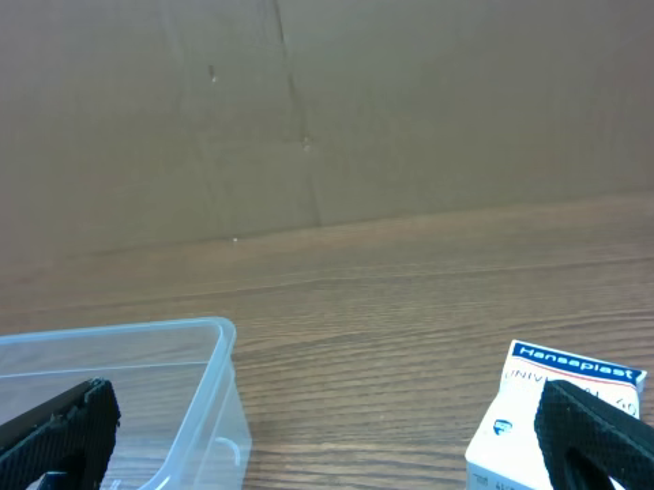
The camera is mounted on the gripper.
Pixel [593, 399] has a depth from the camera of 0.082 m.
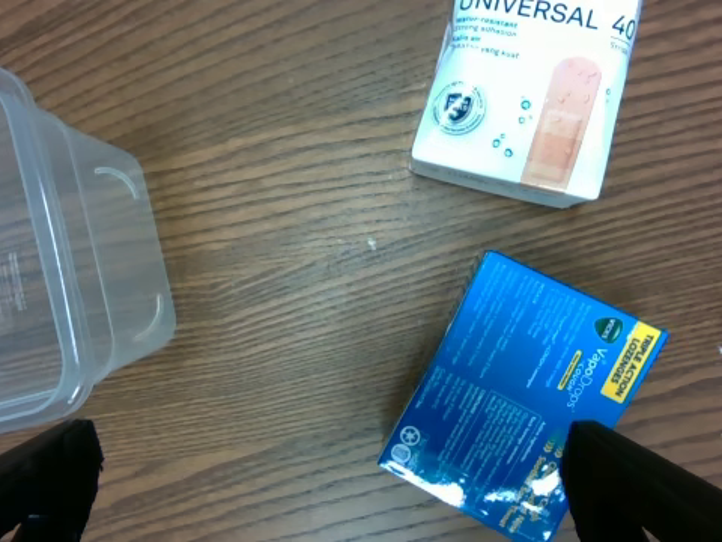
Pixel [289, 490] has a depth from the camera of 0.259 m.
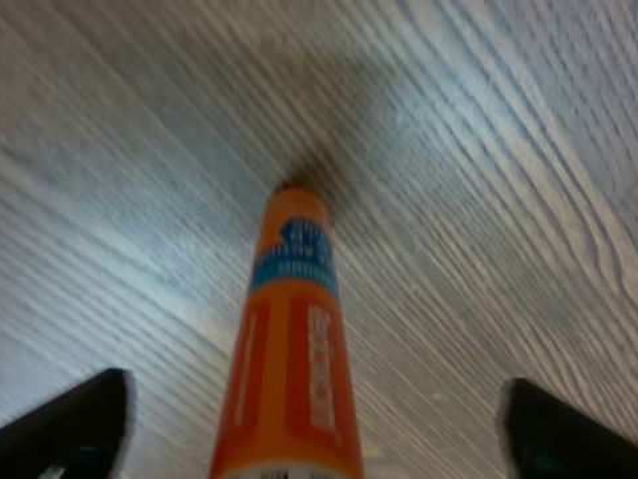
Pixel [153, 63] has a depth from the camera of 0.151 m.
